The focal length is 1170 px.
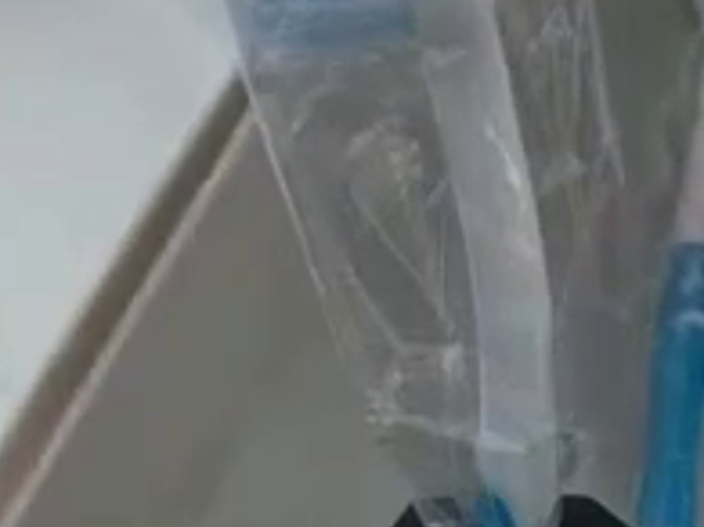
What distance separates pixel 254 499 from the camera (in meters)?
0.220

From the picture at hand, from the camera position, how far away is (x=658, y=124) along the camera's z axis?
7.30 inches

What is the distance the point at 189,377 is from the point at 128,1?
0.076 meters

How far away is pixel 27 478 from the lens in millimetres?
143

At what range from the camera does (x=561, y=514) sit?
0.099m

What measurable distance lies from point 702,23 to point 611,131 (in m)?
0.021

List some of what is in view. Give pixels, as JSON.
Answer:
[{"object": "wrapped blue toothbrush", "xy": [352, 120]}]

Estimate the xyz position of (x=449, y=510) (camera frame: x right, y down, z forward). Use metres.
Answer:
(0.008, 0.021, 0.099)

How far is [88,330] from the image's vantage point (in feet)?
0.451

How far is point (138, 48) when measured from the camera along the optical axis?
210mm

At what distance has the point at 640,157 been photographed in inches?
7.39

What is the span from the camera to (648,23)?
18.2 cm

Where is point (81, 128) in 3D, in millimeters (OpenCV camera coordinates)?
(-48, -24, 216)
